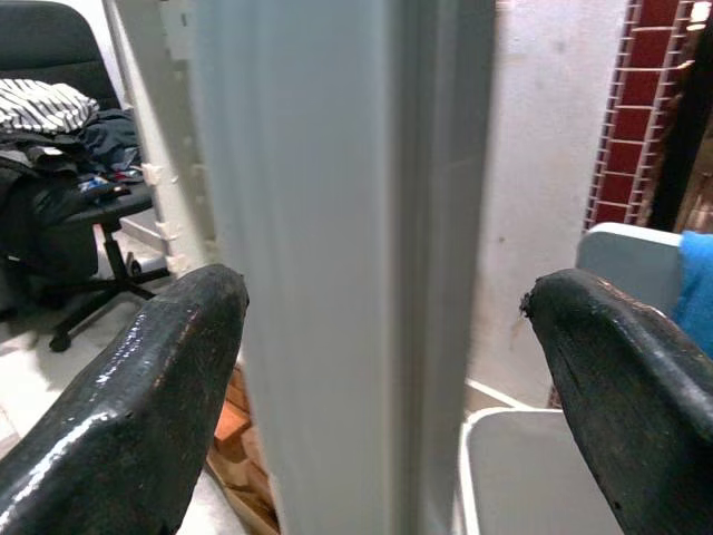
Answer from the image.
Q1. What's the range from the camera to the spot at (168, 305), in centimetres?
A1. Approx. 7.3 cm.

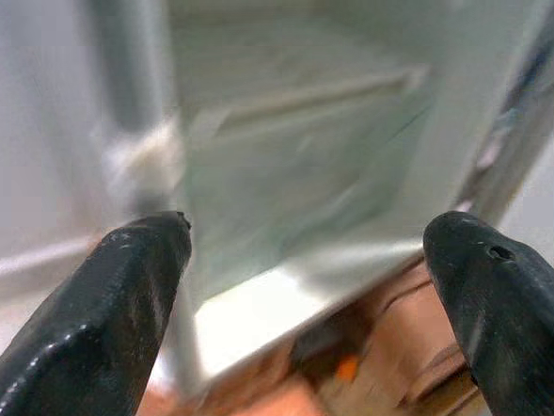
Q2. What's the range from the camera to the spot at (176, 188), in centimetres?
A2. Approx. 23.1 cm.

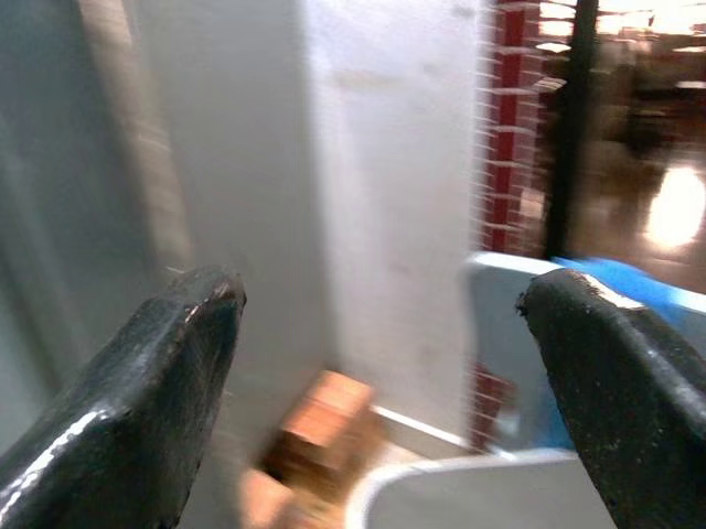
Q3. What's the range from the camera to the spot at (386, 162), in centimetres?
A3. Approx. 82.7 cm.

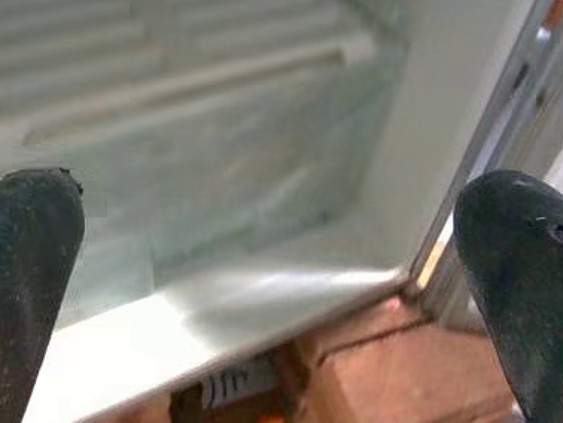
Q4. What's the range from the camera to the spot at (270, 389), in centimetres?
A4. Approx. 79.8 cm.

